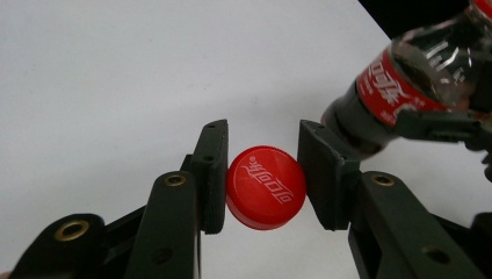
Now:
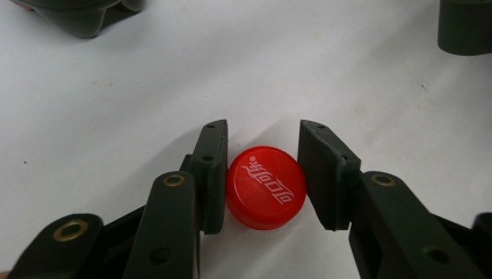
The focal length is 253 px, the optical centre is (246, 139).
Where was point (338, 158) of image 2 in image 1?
on the gripper
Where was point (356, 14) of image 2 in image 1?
hidden
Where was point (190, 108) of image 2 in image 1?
hidden
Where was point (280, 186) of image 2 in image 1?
moved
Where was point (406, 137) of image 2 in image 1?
hidden
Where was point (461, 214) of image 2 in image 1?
hidden
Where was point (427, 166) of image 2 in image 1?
hidden
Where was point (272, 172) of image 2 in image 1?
moved
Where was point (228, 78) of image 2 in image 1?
hidden
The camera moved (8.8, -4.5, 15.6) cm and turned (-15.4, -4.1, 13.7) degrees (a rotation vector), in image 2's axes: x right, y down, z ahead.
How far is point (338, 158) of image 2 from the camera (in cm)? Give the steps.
Same point in image 1: it moves with the camera, so can't triangulate
Estimated depth ≈ 7.3 cm
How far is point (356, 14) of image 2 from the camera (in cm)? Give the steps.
Same point in image 1: hidden, so can't triangulate
Estimated depth ≈ 15.3 cm
